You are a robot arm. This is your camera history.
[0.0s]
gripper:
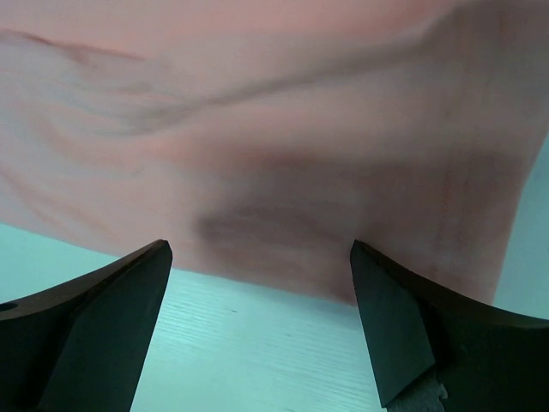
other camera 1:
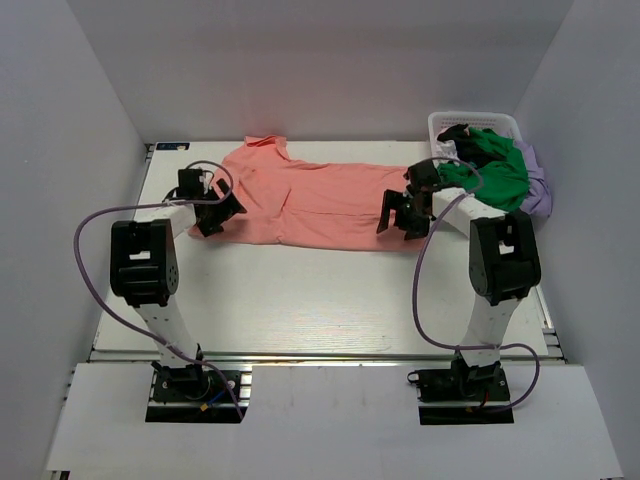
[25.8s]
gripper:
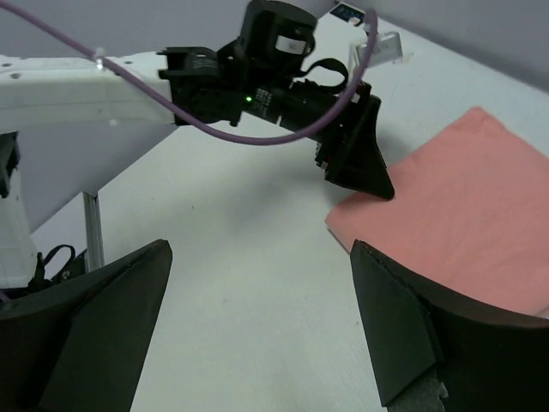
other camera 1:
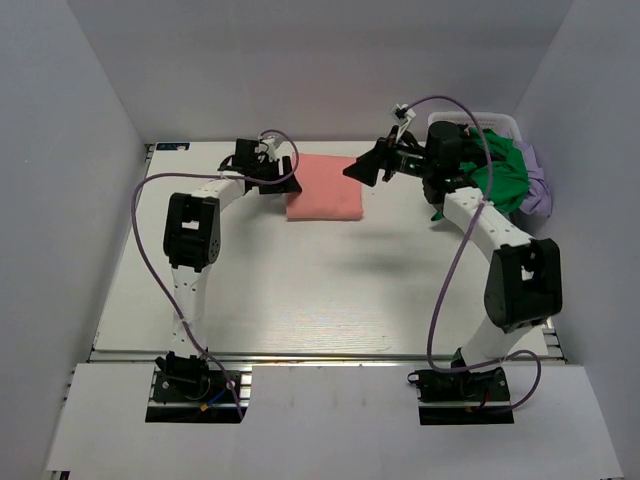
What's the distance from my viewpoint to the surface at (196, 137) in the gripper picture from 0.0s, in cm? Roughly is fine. 15
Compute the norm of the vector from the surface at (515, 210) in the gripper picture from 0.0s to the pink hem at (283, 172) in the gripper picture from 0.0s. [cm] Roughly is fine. 9
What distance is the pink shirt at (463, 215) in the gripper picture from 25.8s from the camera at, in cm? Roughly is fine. 35
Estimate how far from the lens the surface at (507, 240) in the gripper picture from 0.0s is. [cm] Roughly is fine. 13
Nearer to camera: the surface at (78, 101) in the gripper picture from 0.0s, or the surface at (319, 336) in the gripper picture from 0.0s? surface at (78, 101) in the gripper picture from 0.0s
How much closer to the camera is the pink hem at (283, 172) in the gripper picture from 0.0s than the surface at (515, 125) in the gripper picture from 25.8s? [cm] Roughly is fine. 26
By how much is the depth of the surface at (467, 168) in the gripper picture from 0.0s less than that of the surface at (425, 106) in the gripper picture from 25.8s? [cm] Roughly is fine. 35
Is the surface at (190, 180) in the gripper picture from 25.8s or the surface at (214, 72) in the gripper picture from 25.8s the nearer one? surface at (214, 72) in the gripper picture from 25.8s
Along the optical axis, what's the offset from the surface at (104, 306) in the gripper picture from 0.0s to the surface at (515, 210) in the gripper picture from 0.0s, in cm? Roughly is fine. 3
